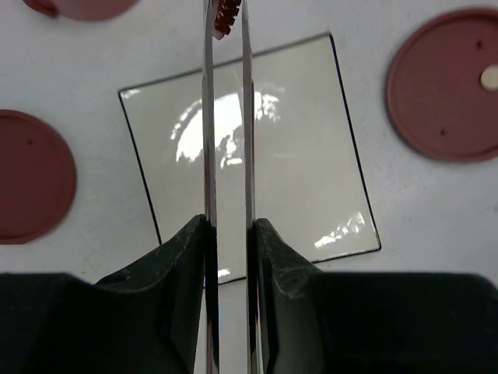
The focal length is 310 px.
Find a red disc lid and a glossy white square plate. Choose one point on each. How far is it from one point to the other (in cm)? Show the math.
Red disc lid: pixel (36, 163), depth: about 33.1 cm
Glossy white square plate: pixel (310, 188), depth: about 31.1 cm
Difference across the image: about 29.5 cm
Depth difference = 33.1 - 31.1 = 2.0 cm
Total distance = sqrt(difference across the image^2 + depth difference^2) = sqrt(29.5^2 + 2.0^2) = 29.6 cm
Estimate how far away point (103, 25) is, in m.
0.323
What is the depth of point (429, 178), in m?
0.310
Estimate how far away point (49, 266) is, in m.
0.344
